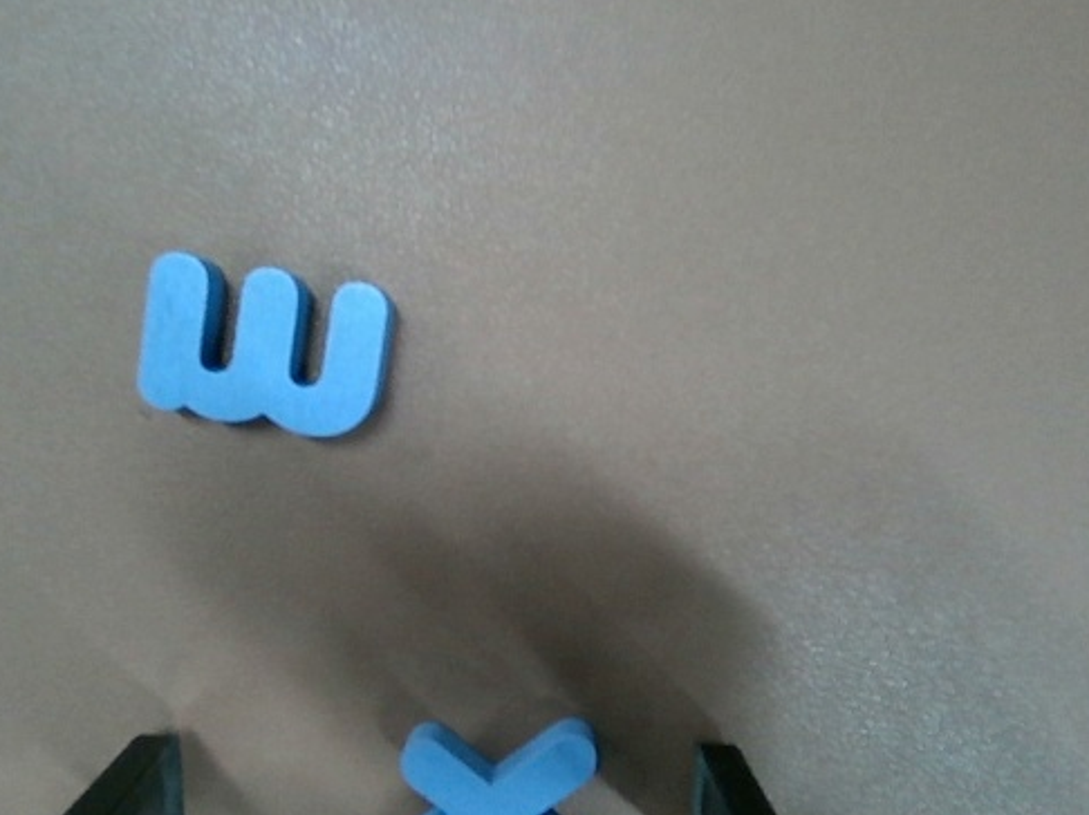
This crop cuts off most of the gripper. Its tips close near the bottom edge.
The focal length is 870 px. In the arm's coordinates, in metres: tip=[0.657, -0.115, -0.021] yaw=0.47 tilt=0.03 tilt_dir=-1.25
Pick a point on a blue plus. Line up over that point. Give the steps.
Blue plus: pixel (498, 807)
Where the gripper would land: (438, 783)
Gap right in the image ≈ 0.012 m
Gap up in the image ≈ 0.008 m (as if seen from straight overhead; perspective puts the point's pixel below the landing spot)
Image right, in the arm's axes = (cos(yaw), sin(yaw)) = (cos(0.47), sin(0.47)) = (0.892, 0.453)
Image up, in the arm's axes = (-sin(yaw), cos(yaw)) = (-0.453, 0.892)
Move = gap right · image right + gap up · image up = 0.012 · (0.892, 0.453) + 0.008 · (-0.453, 0.892) = (0.007, 0.013) m
Goal = tip + move = (0.657, -0.115) + (0.007, 0.013) = (0.664, -0.102) m
Distance to move = √(0.007² + 0.013²) = 0.015 m
Already lined up (within 0.02 m)? 0.015 < 0.02, so yes
